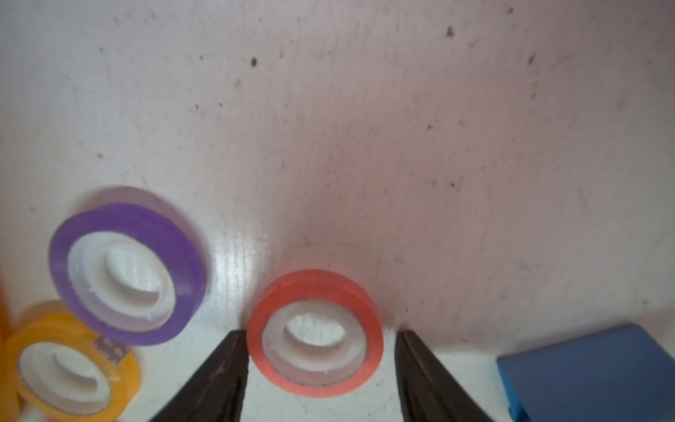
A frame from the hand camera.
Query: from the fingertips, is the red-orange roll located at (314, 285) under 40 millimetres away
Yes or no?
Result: Yes
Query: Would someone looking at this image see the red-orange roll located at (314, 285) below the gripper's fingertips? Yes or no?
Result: No
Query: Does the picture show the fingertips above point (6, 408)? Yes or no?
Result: Yes
